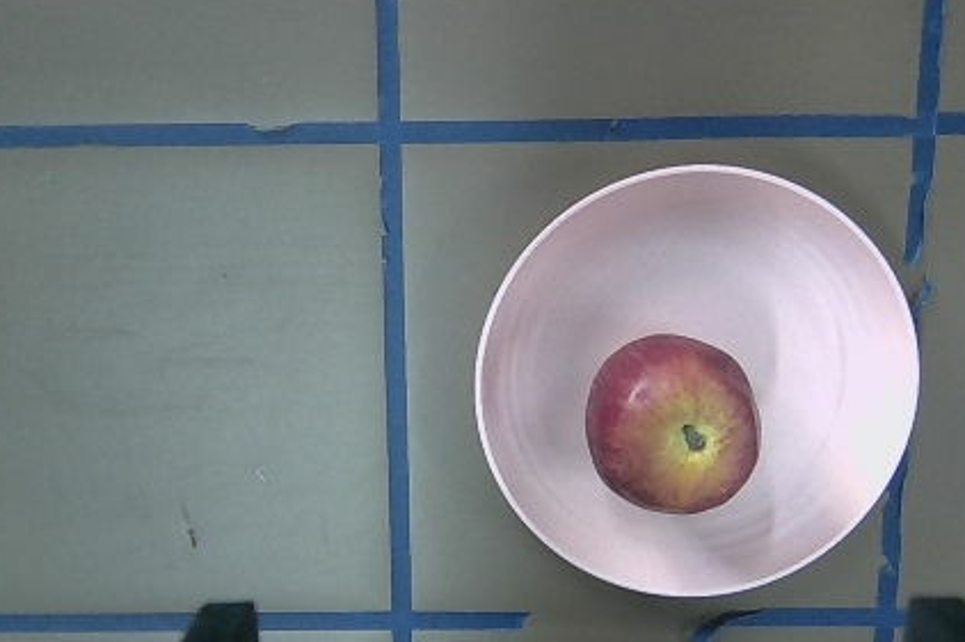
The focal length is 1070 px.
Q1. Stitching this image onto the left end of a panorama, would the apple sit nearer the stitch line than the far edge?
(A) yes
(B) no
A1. (A)

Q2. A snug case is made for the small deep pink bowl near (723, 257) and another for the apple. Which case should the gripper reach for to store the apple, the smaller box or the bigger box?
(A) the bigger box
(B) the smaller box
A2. (B)

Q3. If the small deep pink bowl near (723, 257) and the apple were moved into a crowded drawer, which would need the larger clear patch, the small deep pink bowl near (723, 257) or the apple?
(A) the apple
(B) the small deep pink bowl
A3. (B)

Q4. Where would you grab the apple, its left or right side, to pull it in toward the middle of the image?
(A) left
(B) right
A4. (A)

